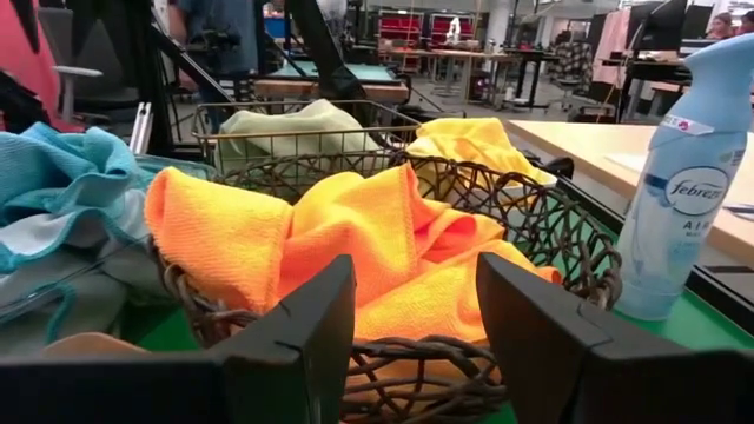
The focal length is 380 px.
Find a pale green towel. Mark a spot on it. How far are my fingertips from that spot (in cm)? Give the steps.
Where the fingertips would meet: pixel (412, 276), depth ≈ 10.9 cm
Pale green towel: pixel (321, 117), depth ≈ 48.1 cm
Forward = object depth - fingertip depth = 48.1 - 10.9 = 37.2 cm
Right of the fingertips ≈ -7.9 cm
Down from the fingertips ≈ -13.7 cm
Distance = √(forward² + right² + down²) = √(37.2² + (-7.9)² + (-13.7)²) = 40.4 cm
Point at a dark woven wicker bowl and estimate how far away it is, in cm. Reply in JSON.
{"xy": [398, 392], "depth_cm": 16.6}
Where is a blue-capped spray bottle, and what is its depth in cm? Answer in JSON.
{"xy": [698, 146], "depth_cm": 29.3}
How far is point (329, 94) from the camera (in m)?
0.681
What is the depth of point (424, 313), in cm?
19.3
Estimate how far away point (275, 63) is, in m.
2.541
